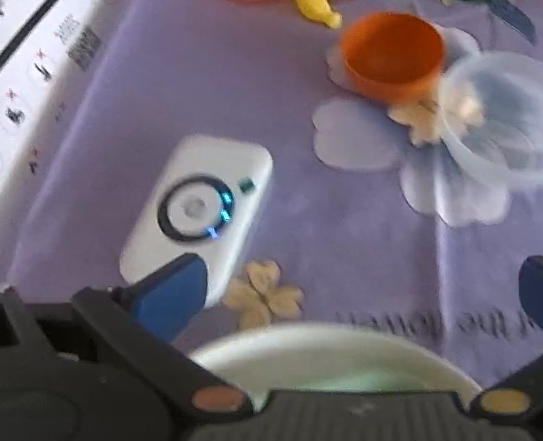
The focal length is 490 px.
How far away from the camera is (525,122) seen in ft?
0.91

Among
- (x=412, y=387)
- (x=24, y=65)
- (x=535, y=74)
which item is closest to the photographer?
(x=412, y=387)

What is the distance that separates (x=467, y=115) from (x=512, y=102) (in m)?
0.03

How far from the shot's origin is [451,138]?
24.2cm

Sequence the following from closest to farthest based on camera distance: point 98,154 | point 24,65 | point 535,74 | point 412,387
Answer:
point 412,387
point 535,74
point 98,154
point 24,65

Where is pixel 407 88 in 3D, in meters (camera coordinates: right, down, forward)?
(0.079, -0.076, 0.268)

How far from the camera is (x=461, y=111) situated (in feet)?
0.88

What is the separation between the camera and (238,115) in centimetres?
31.1

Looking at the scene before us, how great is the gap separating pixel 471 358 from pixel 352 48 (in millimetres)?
198

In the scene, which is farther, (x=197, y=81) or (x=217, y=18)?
(x=217, y=18)

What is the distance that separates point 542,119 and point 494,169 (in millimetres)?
70

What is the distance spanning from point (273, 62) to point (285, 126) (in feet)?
0.20

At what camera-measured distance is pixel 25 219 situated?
0.29 m

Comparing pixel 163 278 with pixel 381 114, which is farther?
pixel 381 114

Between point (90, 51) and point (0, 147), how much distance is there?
0.13 m

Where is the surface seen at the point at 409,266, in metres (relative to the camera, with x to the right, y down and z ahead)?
(0.070, 0.025, 0.245)

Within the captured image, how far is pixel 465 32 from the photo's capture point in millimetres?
328

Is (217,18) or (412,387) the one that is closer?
(412,387)

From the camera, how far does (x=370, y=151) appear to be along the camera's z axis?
0.933 ft

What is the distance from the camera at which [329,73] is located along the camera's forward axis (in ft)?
1.05

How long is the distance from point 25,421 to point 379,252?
0.703ft

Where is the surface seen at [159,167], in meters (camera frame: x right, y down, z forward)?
(-0.070, -0.032, 0.299)

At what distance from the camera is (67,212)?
29.1 centimetres
